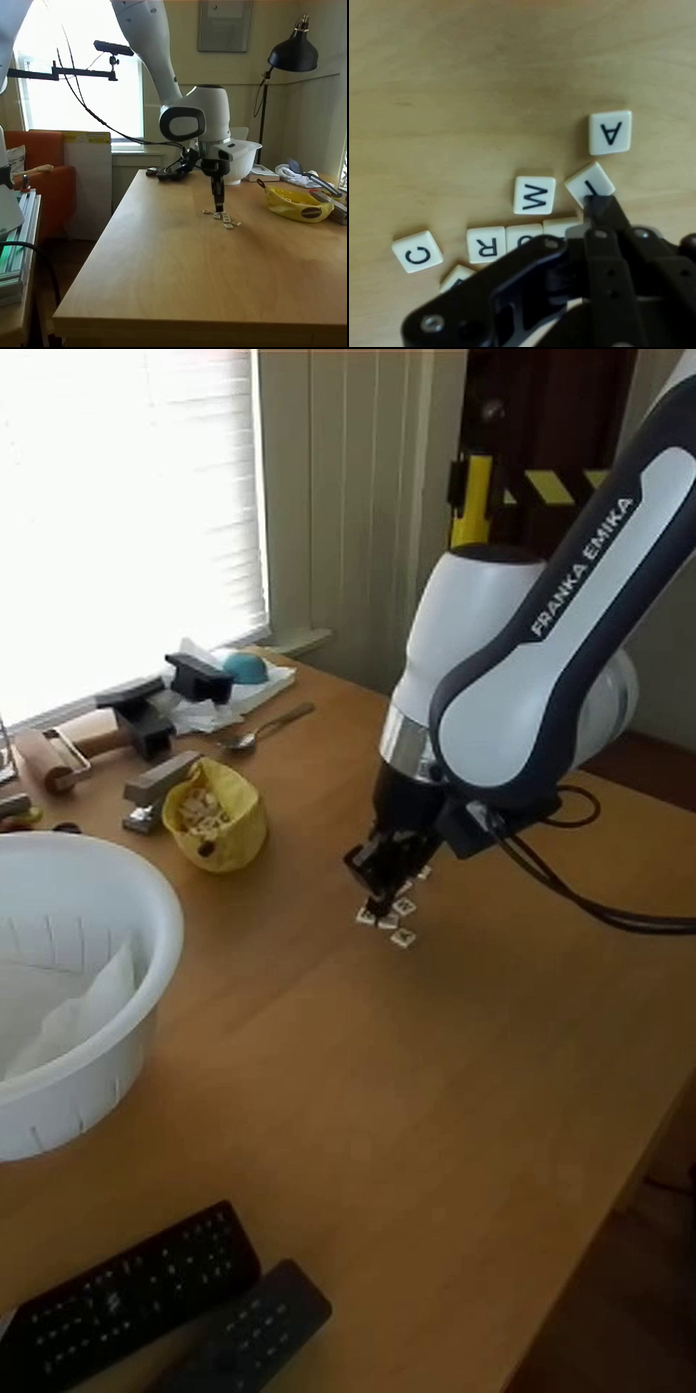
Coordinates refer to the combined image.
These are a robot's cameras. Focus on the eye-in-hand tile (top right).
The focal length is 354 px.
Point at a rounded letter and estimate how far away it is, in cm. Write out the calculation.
Position in the image: (520, 233)
Edge pixels: (506, 240), (539, 223)
Size in pixels = √((539 − 506)² + (240 − 223)²) = 37 px
Real size ≈ 1.8 cm
Depth = focal length × real size / size in pixels = 354 × 1.8 / 37 = 17.2 cm
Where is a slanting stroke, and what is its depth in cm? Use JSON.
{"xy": [587, 183], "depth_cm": 16.6}
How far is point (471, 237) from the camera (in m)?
0.170
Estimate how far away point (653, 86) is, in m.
0.153
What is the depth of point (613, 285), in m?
0.093
